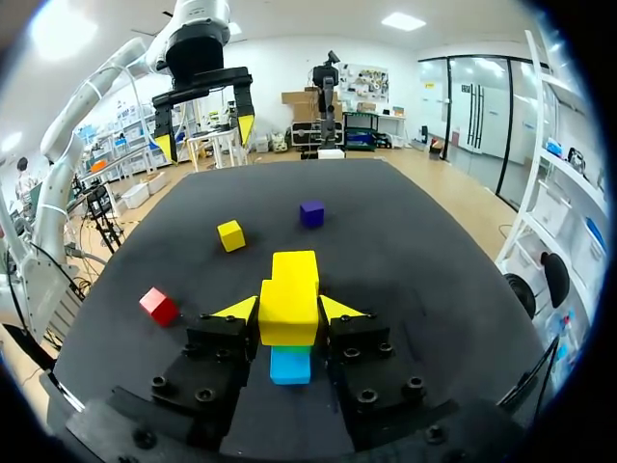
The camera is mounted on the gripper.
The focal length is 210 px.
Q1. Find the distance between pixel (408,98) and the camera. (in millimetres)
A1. Depth: 3506 mm.

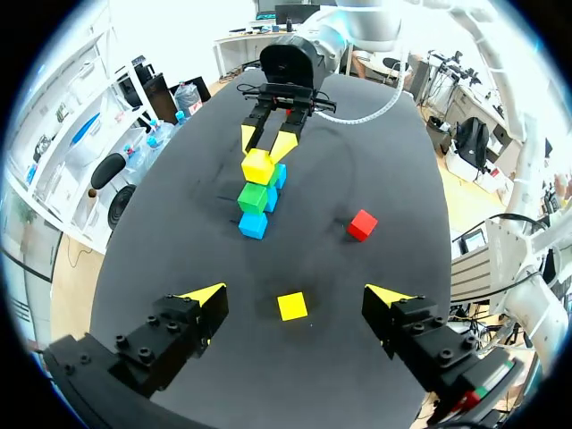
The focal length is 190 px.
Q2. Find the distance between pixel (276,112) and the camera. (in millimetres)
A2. Depth: 423 mm.

